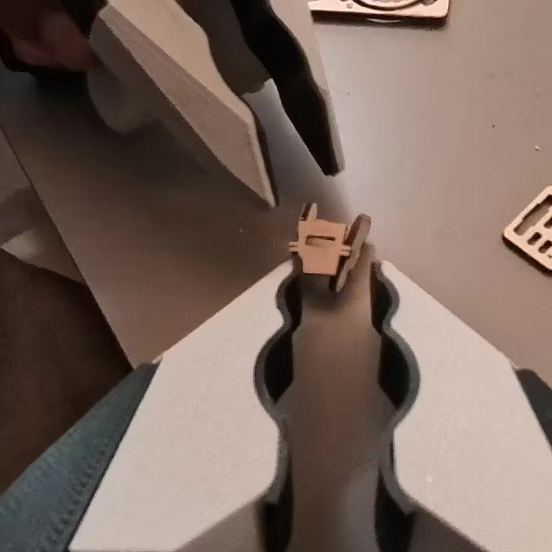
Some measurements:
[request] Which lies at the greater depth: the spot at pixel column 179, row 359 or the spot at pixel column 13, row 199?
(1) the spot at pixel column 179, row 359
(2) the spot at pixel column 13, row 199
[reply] 2
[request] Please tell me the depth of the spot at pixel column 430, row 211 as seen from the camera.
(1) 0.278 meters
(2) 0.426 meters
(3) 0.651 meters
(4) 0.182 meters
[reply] 4
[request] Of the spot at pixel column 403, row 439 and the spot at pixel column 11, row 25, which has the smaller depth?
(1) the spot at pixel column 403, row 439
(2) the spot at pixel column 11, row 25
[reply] 1
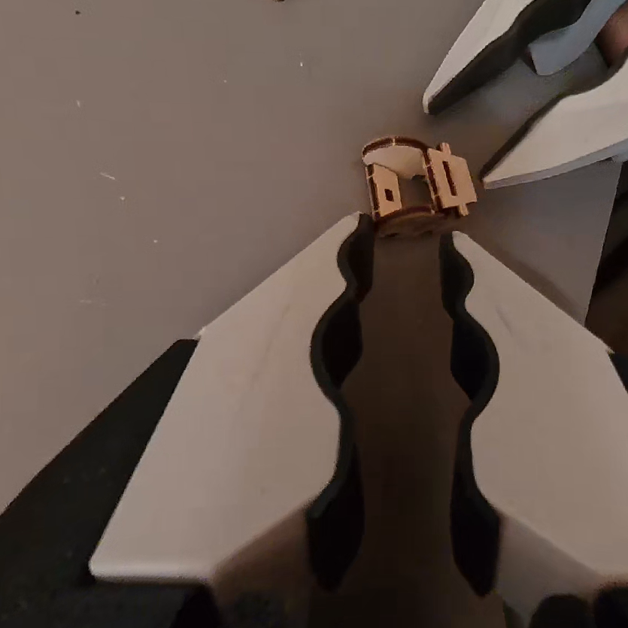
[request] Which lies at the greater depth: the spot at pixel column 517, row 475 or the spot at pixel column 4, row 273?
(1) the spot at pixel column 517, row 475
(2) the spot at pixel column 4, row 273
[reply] 2
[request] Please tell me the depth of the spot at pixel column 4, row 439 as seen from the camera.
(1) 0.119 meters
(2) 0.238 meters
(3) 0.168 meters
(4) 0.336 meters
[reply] 1
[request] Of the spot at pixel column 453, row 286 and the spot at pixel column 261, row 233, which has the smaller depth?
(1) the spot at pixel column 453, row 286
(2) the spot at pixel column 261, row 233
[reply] 1
